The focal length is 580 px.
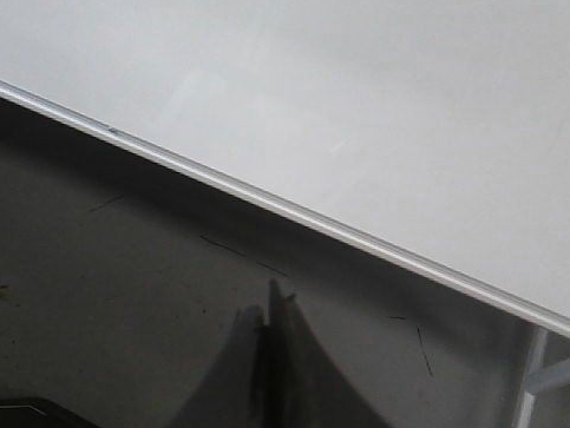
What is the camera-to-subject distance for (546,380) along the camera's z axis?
0.951 meters

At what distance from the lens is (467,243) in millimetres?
479

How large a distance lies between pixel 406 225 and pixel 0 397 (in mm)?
927

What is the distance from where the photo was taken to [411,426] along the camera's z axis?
1.107m

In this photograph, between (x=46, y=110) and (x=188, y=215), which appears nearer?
(x=46, y=110)

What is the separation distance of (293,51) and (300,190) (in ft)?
0.401

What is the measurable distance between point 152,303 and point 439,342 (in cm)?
57.6

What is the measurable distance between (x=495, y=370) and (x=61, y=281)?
87.8 cm

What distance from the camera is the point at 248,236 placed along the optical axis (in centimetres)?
124.4

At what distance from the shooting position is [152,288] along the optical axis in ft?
3.904

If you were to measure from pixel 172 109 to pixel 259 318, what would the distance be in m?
0.424

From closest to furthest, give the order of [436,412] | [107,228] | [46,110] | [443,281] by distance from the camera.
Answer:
[443,281]
[46,110]
[436,412]
[107,228]

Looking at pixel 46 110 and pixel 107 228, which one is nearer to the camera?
pixel 46 110

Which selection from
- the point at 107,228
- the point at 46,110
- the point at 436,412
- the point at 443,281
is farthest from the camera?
the point at 107,228

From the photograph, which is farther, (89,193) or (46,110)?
(89,193)

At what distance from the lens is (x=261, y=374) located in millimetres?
87

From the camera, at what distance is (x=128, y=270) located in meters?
1.203

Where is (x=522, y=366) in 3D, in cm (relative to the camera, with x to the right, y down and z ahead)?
(44.7, 28.6, 113.9)

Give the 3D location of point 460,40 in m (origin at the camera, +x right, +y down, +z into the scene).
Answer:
(0.121, -0.120, 0.403)

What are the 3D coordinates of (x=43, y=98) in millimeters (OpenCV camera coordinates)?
(-232, -111, 547)

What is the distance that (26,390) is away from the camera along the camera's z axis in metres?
1.092

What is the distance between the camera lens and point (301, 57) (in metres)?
0.444

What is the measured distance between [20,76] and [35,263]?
2.452 ft
